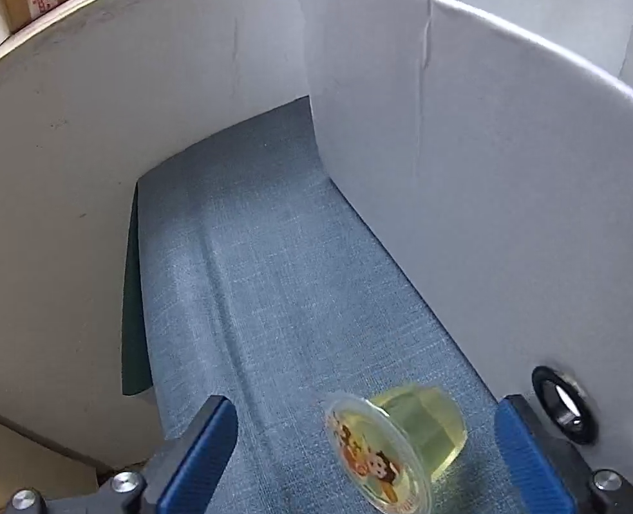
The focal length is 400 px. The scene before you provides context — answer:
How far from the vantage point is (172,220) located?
222 millimetres

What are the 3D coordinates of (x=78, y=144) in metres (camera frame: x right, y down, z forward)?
(-0.164, -0.079, 0.228)

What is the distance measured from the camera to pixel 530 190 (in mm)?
69

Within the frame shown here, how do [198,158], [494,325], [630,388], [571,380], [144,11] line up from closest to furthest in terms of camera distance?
[630,388] → [571,380] → [494,325] → [144,11] → [198,158]

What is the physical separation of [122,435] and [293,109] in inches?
21.25

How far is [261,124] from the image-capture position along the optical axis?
0.264 metres

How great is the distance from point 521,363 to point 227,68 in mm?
238

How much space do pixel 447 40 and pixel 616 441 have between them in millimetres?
99

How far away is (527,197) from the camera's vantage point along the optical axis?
0.071m

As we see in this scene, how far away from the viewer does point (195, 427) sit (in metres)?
0.094

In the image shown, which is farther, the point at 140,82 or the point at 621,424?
the point at 140,82

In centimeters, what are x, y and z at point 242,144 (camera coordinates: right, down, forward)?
(-5.0, -7.5, 25.4)

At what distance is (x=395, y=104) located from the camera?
0.358 feet

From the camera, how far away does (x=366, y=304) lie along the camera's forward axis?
0.164m

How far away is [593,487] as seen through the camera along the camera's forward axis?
0.185 ft

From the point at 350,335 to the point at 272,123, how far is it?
6.69 inches

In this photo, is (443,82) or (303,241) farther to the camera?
(303,241)

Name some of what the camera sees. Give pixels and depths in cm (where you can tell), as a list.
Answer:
- white wall (22, 209)
- white box (569, 209): 6.0 cm
- yellow jelly cup (398, 453): 9.3 cm
